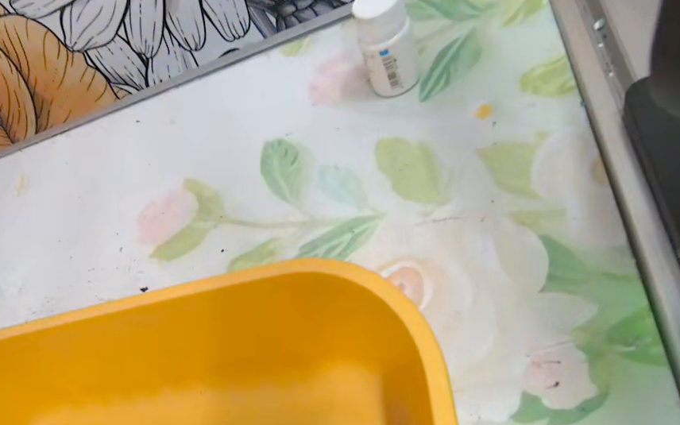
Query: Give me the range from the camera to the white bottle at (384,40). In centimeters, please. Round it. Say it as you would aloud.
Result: Thirty centimetres
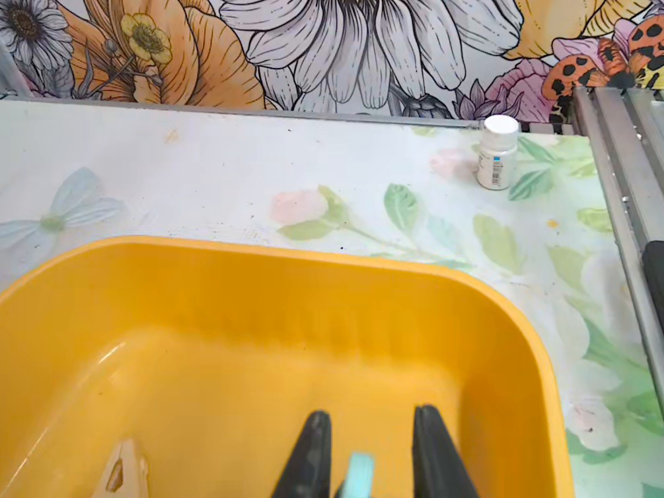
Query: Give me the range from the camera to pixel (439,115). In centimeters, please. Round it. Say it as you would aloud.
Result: Forty-eight centimetres
